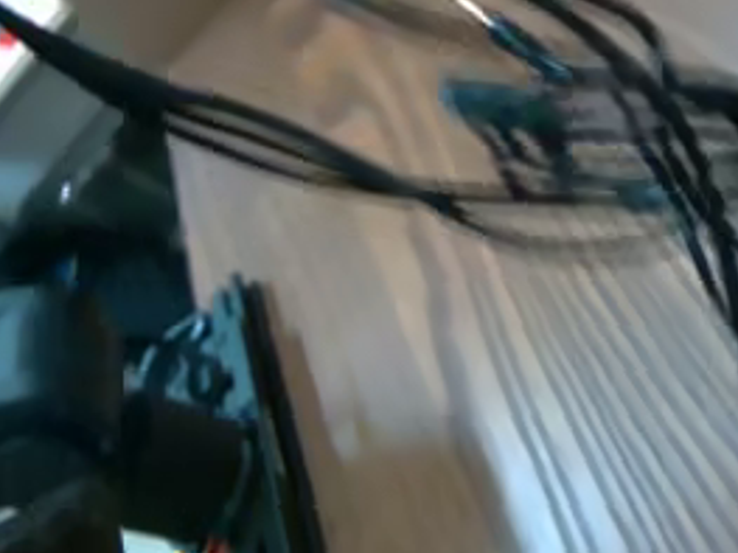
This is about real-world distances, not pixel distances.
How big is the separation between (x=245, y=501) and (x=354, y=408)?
65 millimetres

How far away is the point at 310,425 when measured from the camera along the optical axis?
0.496 metres

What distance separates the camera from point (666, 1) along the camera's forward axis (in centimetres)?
41.6

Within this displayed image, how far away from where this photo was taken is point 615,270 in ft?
1.227

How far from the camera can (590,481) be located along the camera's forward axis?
34.3 cm

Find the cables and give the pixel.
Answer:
[629,119]

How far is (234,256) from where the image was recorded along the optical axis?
2.116 ft

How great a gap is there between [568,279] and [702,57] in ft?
0.385

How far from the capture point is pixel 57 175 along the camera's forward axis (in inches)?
98.28

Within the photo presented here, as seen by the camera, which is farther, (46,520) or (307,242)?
(307,242)

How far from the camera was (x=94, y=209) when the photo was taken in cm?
248.4

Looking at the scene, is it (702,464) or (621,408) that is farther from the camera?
(621,408)

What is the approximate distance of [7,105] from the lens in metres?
2.202

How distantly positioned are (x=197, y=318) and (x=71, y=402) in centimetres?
19.4

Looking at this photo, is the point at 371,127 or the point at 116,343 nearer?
the point at 116,343

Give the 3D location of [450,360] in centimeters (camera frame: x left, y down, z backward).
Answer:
(-4.0, 3.9, -43.2)

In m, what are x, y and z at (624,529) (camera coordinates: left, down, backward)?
(-0.092, 0.091, -0.323)

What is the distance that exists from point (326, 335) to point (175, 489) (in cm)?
11.9
